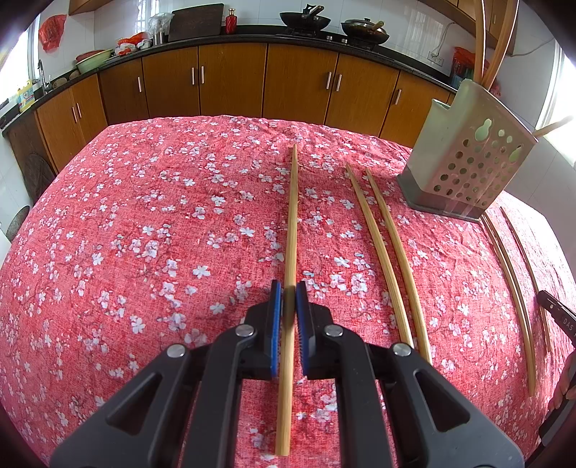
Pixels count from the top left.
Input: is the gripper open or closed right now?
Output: nearly closed
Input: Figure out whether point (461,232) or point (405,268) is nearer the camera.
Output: Point (405,268) is in front.
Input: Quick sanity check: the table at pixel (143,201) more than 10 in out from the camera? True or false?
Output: False
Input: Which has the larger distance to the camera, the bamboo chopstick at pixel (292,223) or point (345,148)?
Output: Point (345,148).
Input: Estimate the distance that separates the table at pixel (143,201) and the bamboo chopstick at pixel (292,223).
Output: roughly 5.2 in
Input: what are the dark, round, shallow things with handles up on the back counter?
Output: they look like woks or frying pans.
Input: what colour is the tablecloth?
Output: it's red with small white flowers.
